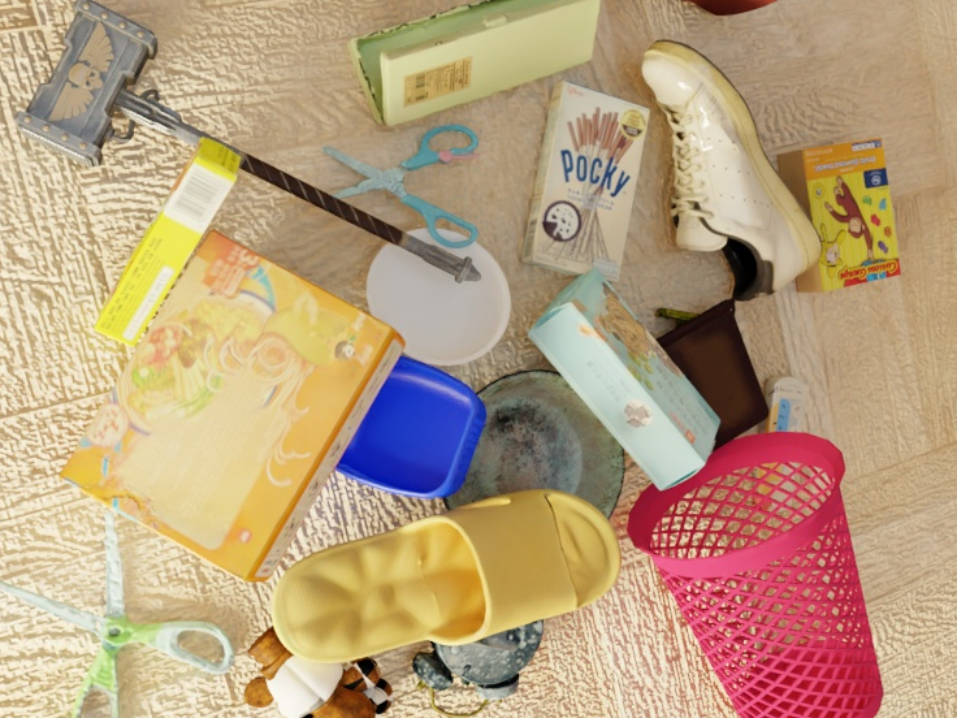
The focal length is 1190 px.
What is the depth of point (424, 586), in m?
0.83
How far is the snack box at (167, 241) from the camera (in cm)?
80.2
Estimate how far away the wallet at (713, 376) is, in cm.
102.6
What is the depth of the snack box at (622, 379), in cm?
96.0
